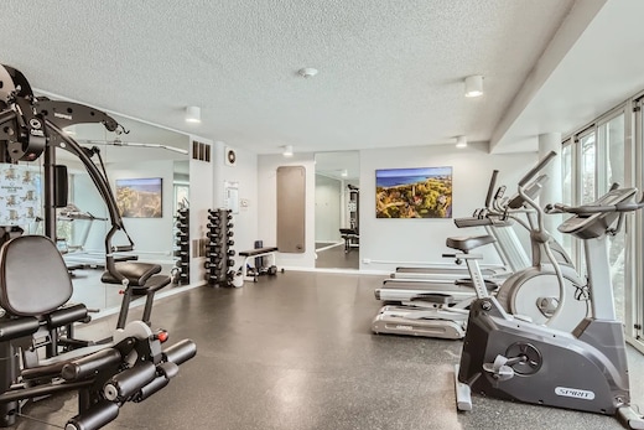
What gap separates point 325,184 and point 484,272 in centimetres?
751

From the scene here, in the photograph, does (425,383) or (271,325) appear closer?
(425,383)

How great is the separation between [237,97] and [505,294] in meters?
3.17

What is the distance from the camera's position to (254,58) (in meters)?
2.76

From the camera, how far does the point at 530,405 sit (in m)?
2.38

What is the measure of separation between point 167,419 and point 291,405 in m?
0.74

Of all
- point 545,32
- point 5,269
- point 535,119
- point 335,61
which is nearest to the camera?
point 5,269

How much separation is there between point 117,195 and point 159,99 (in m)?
1.72

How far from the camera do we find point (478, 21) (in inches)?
86.6

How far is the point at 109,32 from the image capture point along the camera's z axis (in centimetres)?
237

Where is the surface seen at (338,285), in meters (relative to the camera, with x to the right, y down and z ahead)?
(0.28, 1.16, 6.12)

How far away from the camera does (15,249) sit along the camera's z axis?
192 centimetres

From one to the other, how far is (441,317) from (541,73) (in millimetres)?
2535

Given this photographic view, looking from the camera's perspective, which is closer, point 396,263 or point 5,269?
point 5,269

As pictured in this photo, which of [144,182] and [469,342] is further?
[144,182]

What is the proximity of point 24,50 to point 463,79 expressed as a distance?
353 centimetres

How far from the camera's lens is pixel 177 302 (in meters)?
5.04

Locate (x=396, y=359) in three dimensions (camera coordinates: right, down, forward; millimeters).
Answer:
(635, 1217, 3145)

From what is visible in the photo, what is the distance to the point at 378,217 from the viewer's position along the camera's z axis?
7.12 metres

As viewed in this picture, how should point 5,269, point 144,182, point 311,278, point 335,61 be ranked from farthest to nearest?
point 311,278, point 144,182, point 335,61, point 5,269

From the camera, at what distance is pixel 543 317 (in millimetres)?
2997

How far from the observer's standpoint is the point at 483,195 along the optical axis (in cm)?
659

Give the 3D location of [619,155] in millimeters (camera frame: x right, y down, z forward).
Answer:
(3046, -613, 3654)
